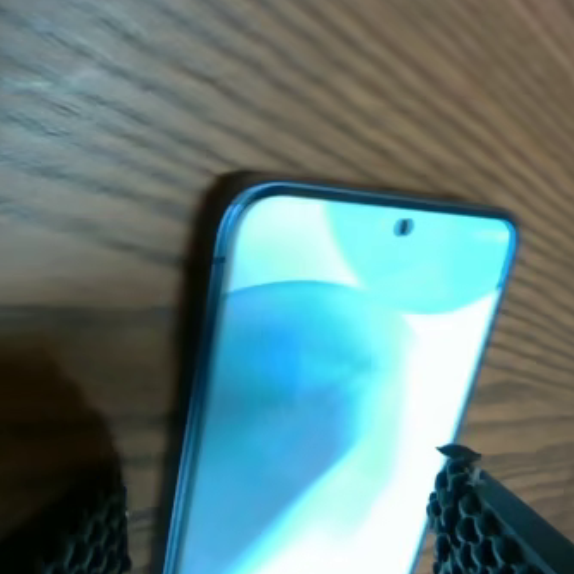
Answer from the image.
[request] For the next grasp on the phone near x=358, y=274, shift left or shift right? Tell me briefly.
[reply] For the phone, it's right.
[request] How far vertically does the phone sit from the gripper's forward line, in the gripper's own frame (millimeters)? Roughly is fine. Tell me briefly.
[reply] 31 millimeters up relative to the gripper axis.
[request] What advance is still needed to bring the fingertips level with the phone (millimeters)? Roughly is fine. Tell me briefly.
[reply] It's 21 millimeters.
